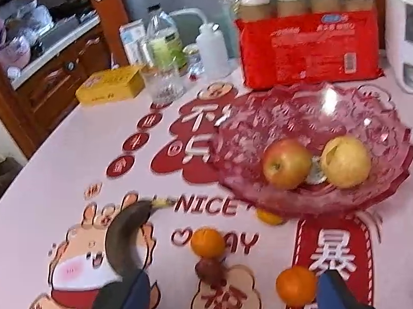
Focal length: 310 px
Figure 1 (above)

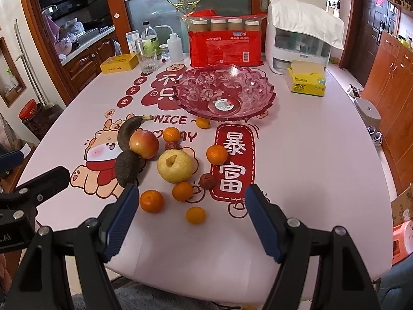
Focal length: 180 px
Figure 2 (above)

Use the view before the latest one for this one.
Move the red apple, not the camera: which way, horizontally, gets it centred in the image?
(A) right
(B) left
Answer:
B
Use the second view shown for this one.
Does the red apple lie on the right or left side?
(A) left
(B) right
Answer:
A
